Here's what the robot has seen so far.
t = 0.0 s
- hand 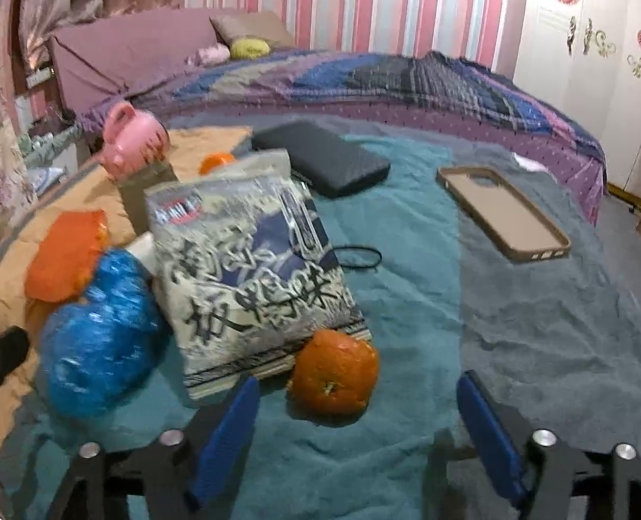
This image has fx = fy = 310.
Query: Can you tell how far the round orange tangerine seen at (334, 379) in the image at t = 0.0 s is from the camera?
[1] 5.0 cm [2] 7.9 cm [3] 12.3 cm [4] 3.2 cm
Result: 3
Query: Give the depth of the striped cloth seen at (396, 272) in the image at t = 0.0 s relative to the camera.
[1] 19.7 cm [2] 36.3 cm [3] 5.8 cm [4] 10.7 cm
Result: 1
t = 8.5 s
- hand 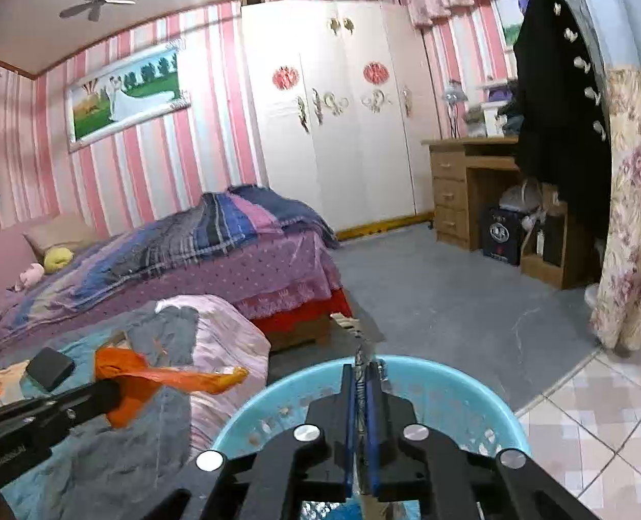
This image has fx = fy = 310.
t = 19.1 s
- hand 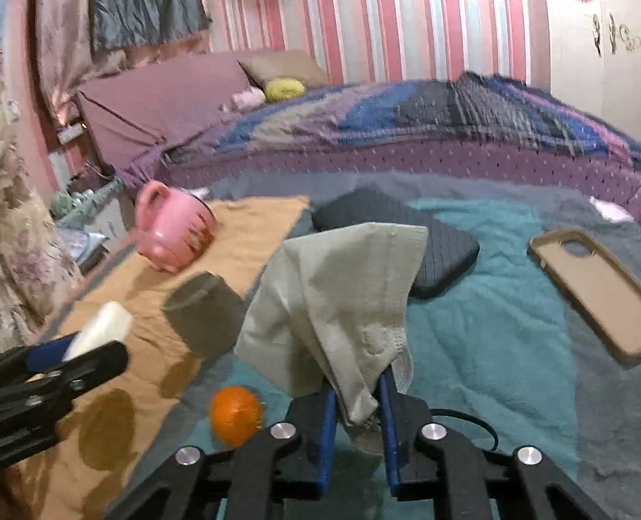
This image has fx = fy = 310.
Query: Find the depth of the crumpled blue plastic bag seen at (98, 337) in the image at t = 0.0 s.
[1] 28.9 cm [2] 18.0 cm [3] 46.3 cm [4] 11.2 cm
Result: 4
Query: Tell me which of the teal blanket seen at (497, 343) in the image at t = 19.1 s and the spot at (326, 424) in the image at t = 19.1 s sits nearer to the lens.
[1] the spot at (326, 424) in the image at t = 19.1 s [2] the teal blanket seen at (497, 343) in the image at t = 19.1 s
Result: 1
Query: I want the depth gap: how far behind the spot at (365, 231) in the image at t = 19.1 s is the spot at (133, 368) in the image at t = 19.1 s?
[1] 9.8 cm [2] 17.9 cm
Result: 1
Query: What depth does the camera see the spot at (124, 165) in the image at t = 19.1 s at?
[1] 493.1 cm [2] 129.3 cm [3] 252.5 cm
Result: 2
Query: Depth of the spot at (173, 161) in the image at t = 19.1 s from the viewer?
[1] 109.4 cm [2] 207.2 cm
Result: 1
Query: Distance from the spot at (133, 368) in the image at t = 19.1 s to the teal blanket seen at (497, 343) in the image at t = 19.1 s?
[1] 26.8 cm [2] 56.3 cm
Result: 1
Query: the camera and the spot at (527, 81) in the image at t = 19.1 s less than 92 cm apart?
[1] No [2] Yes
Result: 1
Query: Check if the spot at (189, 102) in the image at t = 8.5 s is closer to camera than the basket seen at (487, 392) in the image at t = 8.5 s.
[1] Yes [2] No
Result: 2
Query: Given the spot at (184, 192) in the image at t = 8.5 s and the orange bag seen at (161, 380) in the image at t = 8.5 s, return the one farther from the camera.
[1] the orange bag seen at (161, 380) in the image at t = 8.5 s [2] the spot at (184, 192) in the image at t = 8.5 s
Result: 2
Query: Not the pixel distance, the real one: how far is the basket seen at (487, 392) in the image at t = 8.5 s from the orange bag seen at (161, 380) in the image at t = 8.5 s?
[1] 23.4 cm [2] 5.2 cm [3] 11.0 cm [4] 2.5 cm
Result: 1
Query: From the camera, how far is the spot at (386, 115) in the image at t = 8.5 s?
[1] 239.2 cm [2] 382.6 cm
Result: 1
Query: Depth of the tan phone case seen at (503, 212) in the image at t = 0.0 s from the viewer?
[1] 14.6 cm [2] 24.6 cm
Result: 2
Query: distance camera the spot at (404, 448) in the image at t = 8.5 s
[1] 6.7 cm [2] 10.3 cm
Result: 1
